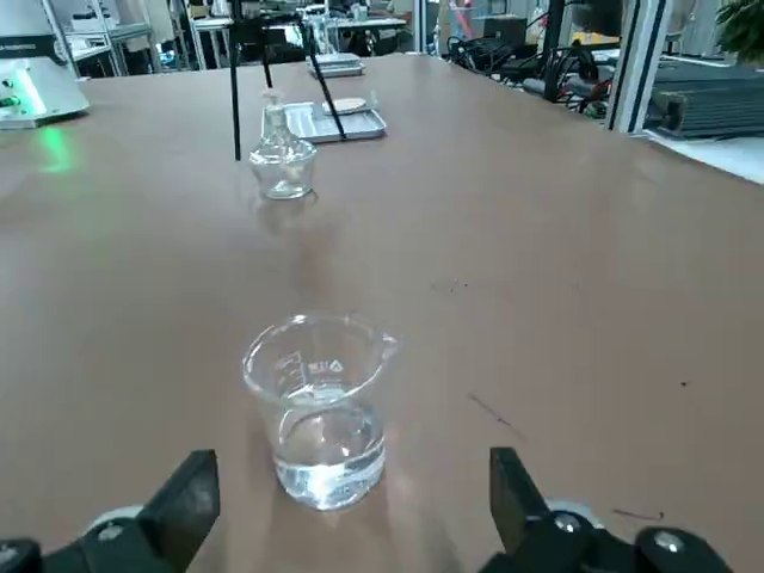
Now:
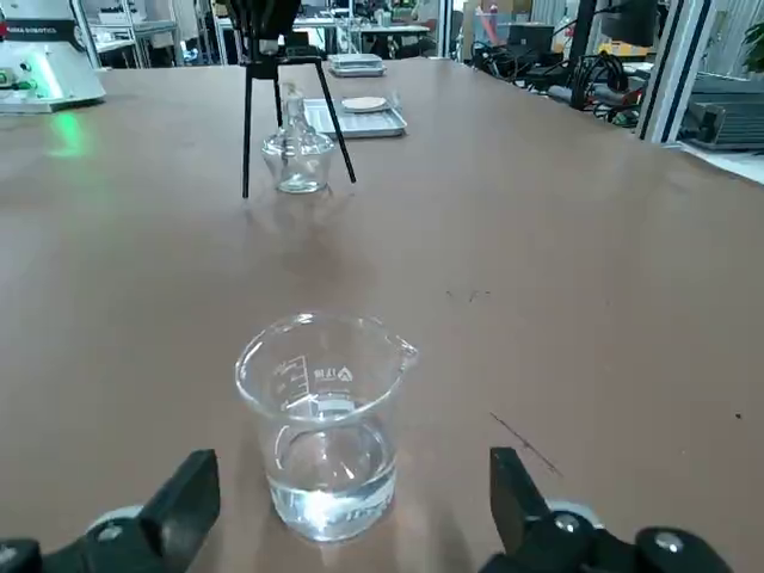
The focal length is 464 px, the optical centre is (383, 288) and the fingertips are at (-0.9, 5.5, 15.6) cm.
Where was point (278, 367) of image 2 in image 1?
[278, 362]
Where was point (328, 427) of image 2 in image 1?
[324, 410]
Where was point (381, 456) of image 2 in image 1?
[371, 434]
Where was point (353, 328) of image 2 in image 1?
[342, 326]
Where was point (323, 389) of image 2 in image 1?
[318, 380]
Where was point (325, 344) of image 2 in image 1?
[316, 341]
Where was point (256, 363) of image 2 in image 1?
[259, 360]
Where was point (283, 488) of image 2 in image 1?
[288, 467]
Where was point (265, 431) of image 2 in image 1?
[270, 418]
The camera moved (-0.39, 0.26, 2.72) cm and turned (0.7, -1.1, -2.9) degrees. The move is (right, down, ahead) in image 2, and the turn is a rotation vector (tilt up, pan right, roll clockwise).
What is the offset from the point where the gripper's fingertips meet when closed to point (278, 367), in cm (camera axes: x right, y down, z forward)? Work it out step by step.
Match in image 1: (278, 362)
Lens distortion: small
With the camera's turn undone = (278, 362) rotated by (-0.7, 1.1, 2.9) degrees = (283, 362)
Disparity in x = 283 − 278 = 5 px, too small to triangulate
Depth by eye ≈ 18.6 cm
Right of the camera = (x − centre x) × depth ÷ focal length = (278 − 383) × 18.6 ÷ 464 = -4.2 cm
Down from the camera = (y − centre y) × depth ÷ focal length = (367 − 288) × 18.6 ÷ 464 = 3.2 cm
From the fingertips = (right, down, depth) − fingertips = (-4.2, 3.2, 18.6) − (-0.9, 5.5, 15.6) = (-3.3, -2.3, 3.0) cm
Is that point where the fingertips would close? no
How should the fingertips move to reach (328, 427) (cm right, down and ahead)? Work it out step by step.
Match in image 1: (324, 410)
Lens distortion: small
With the camera's turn undone = (324, 410) rotated by (-0.7, 1.1, 2.9) degrees = (327, 413)
Disparity in y = 413 − 427 = -14 px
Pixels from centre = 413 − 288 = 125 px
Depth = (focal length × move down − pixels from centre × move ahead) ÷ disparity = (464 × 0.26 − 125 × 2.72) ÷ (-14) = (120.64 − 340) ÷ (-14) = -219.36 ÷ (-14) = 15.7 cm
Right of the camera = (x − centre x) × depth ÷ focal length = (328 − 383) × 15.7 ÷ 464 = -1.9 cm
Down from the camera = (y − centre y) × depth ÷ focal length = (427 − 288) × 15.7 ÷ 464 = 4.7 cm
From the fingertips = (right, down, depth) − fingertips = (-1.9, 4.7, 15.7) − (-0.9, 5.5, 15.6) = (-1.0, -0.8, 0.1) cm
Is that point where the fingertips would close? yes
